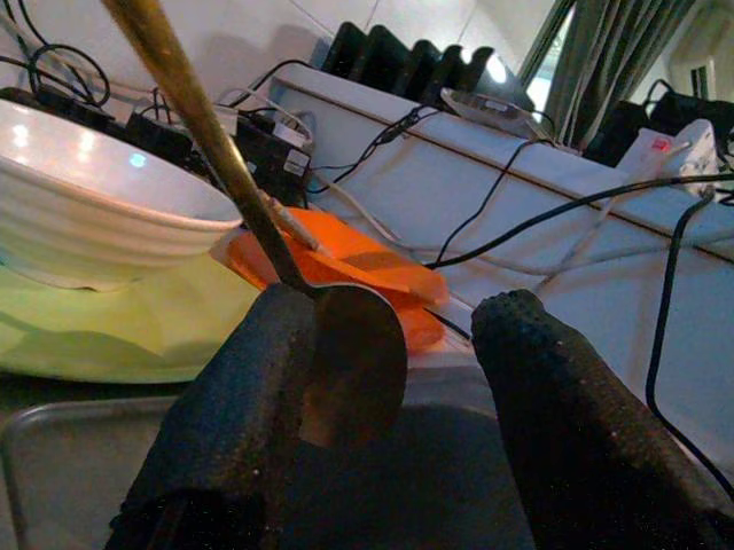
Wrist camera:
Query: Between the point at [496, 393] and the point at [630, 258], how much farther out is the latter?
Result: roughly 35.8 cm
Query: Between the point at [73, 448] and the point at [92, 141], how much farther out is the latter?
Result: roughly 14.2 cm
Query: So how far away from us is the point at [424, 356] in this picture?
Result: roughly 43.3 cm
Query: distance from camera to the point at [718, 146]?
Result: roughly 46.3 cm
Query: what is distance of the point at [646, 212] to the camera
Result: roughly 43.2 cm
